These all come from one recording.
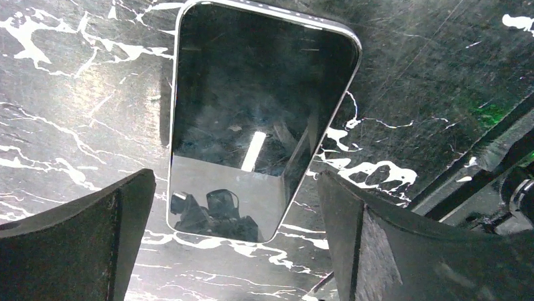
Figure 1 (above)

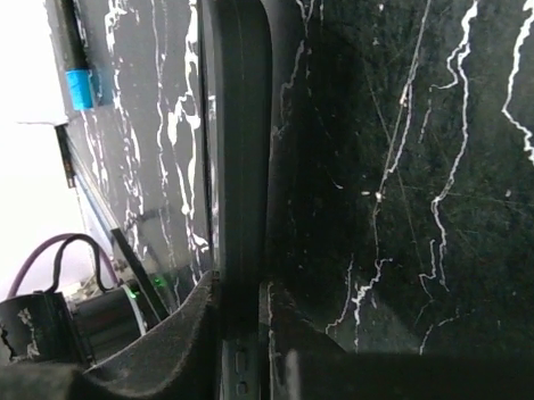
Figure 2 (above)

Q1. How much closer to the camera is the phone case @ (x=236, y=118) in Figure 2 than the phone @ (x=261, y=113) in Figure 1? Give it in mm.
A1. 24 mm.

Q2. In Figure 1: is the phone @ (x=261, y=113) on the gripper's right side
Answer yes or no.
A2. Yes.

